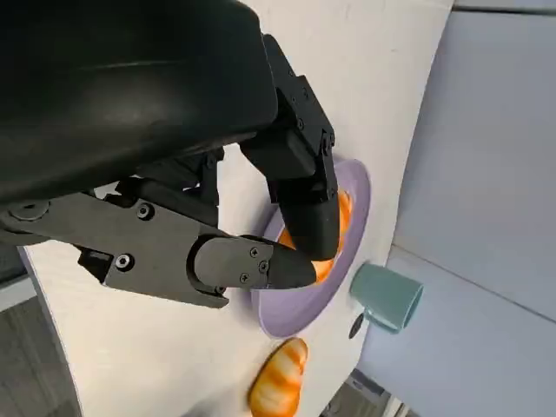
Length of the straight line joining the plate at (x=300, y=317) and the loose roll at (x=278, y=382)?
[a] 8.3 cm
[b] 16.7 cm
a

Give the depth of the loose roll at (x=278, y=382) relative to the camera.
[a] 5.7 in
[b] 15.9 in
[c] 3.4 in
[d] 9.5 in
b

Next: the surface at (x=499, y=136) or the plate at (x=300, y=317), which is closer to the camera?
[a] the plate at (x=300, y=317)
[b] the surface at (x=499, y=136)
a

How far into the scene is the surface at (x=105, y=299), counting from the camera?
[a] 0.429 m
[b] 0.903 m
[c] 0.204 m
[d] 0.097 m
c

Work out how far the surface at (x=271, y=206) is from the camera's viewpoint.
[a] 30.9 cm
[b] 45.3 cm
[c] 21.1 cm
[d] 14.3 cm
a

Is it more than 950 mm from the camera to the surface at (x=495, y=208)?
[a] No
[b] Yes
a

